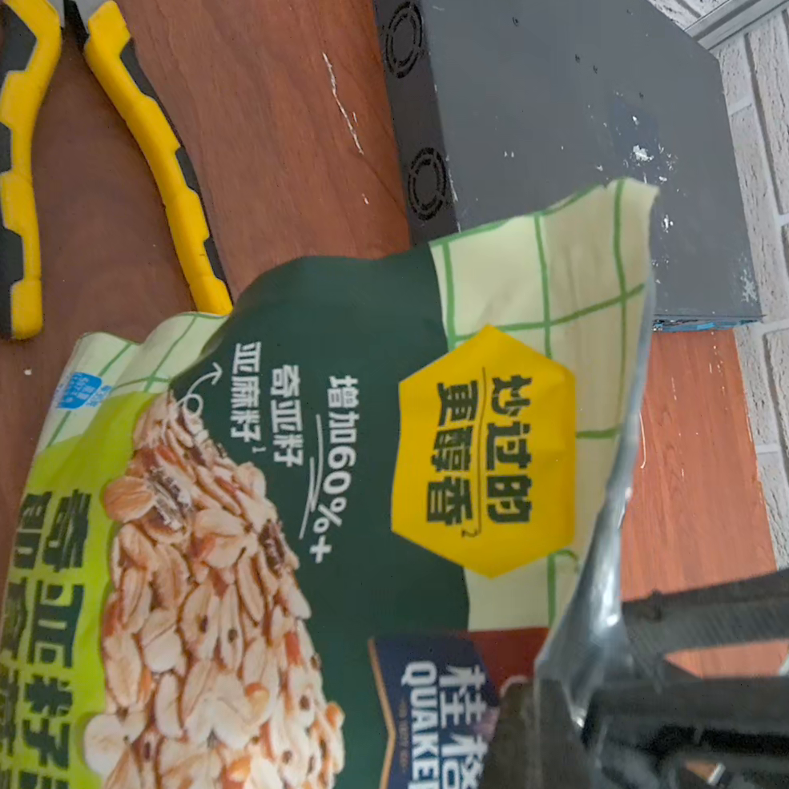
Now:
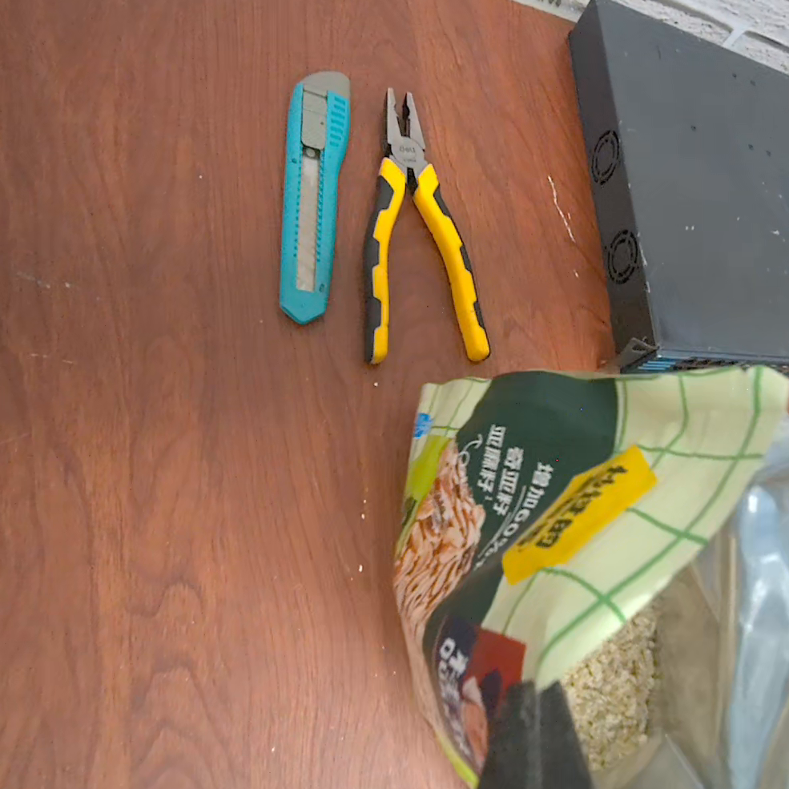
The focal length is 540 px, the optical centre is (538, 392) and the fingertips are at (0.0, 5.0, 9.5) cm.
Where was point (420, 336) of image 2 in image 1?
[111, 289]
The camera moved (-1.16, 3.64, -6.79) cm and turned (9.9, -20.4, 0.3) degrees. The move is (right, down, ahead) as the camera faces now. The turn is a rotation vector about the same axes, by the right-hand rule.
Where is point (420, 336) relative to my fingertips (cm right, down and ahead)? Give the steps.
Same point in image 1: (111, 289)
Lens distortion: small
Corrected for the turn = (111, 289) rotated by (-9.9, 20.4, -0.3) degrees = (367, 395)
Shift in y = 395 - 336 = 59 px
Pixels from centre = 395 - 392 = 3 px
Depth = (focal length * move down - pixels from centre * move ahead) / shift = (540 * 3.64 - 3 * (-6.79)) / 59 = (1965.6 - (-20.37)) / 59 = 1985.97 / 59 = 33.7 cm
Right of the camera ~ -7.4 cm
Down from the camera ~ -3.3 cm
Offset = (right, down, depth) - fingertips = (-7.4, -3.3, 33.7) - (0.0, 5.0, 9.5) = (-7.4, -8.3, 24.2) cm
Between the fingers? no
